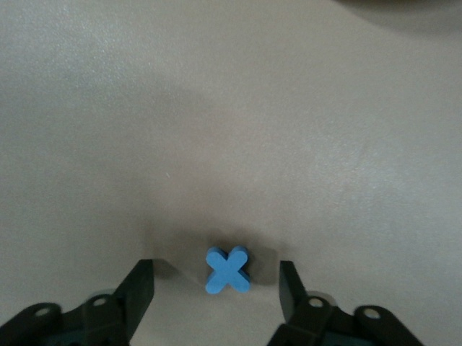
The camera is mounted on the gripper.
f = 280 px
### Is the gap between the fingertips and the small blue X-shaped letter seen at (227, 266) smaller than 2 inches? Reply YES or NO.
YES

